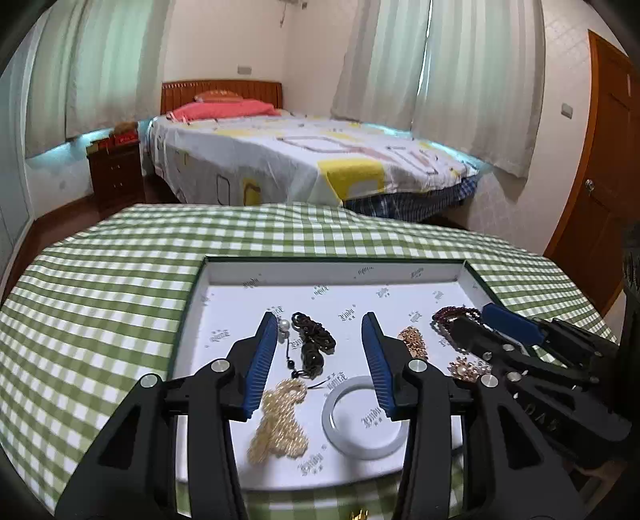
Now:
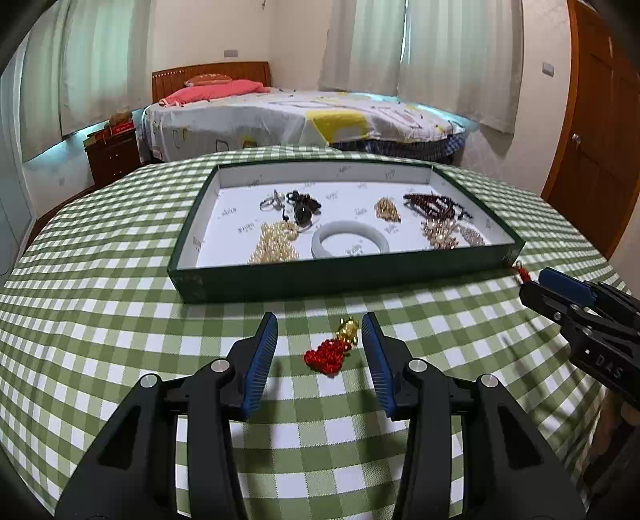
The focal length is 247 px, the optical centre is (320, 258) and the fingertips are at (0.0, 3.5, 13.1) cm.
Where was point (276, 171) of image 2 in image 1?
[279, 270]
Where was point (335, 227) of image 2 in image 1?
[351, 383]
